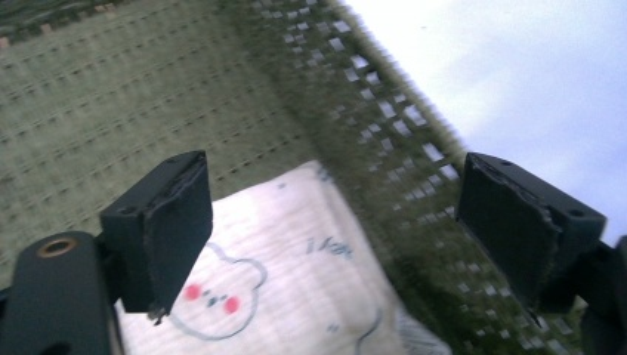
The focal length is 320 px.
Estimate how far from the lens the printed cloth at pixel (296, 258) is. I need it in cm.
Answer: That's 19.6 cm.
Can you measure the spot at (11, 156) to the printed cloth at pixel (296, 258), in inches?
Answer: Estimated: 8.0 in.
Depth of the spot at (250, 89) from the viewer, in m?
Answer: The depth is 0.250 m.
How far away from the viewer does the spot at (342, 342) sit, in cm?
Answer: About 18.5 cm from the camera.
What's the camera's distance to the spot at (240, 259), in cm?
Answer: Close to 18.9 cm.
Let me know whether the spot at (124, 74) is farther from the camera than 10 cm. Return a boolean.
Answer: True
